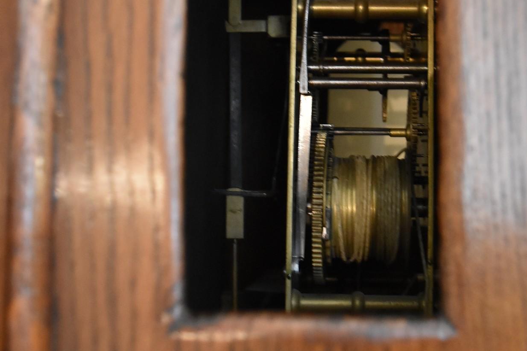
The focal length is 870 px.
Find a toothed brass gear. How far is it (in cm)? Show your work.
Position in the image: (319, 206)
Endpoints: (317, 282), (321, 131)
Apparent size = √((321 − 317)² + (282 − 131)²) = 151 px
Real size ≈ 6.3 cm
Depth = focal length × real size ÷ apparent size = 870 × 6.3 ÷ 151 = 36.3 cm
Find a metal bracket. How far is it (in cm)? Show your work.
Position in the image: (253, 25)
Endpoints: (228, 11), (289, 33)
Apparent size = √((289 − 228)² + (33 − 11)²) = 65 px
Real size ≈ 2.8 cm
Depth = focal length × real size ÷ apparent size = 870 × 2.8 ÷ 65 = 37.5 cm
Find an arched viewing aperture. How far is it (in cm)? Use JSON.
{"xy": [253, 44], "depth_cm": 39.2}
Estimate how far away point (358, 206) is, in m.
0.365
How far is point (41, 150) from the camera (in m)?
0.227
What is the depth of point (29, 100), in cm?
22.7
